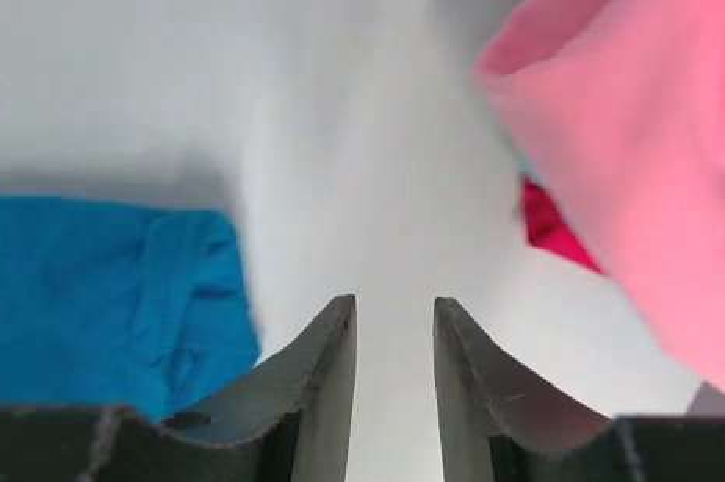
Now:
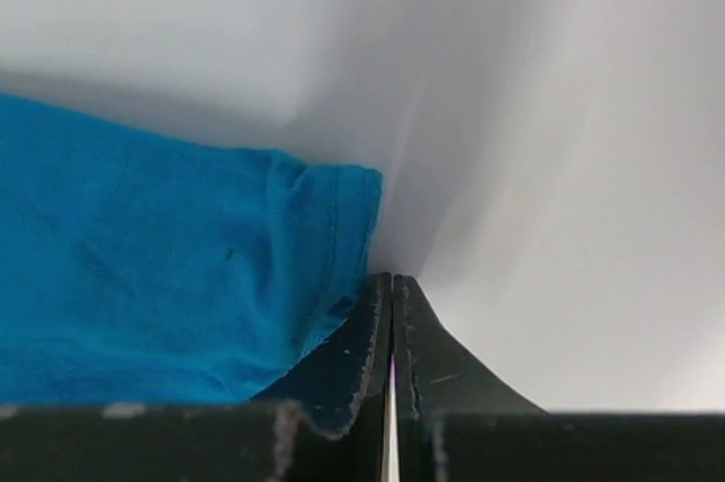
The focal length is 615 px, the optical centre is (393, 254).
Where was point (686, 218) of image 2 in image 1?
[470, 243]
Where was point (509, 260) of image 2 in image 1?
[371, 275]
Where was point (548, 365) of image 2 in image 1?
[403, 343]
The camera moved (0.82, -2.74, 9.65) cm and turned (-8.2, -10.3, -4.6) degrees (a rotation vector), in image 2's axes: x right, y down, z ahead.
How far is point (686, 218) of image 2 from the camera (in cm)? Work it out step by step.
In image 1: (470, 243)
Lens distortion: small
Without the rotation = (470, 243) rotated by (8.2, 10.3, 4.6) degrees = (592, 163)
Disparity in x = 592 - 686 = -94 px
Pixels from centre = 592 - 393 = 199 px
Depth = (focal length * move right - pixels from centre * move ahead) / disparity = (615 * 0.82 - 199 * 9.65) / (-94) = (504.3 - 1920.35) / (-94) = -1416.05 / (-94) = 15.1 cm
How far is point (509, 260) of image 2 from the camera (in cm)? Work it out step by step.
In image 1: (371, 275)
Lens distortion: small
Without the rotation = (371, 275) rotated by (8.2, 10.3, 4.6) degrees = (484, 189)
Disparity in y = 189 - 260 = -71 px
Pixels from centre = 189 - 254 = -65 px
Depth = (focal length * move down - pixels from centre * move ahead) / disparity = (615 * (-2.74) - (-65) * 9.65) / (-71) = (-1685.1 - (-627.25)) / (-71) = -1057.85 / (-71) = 14.9 cm
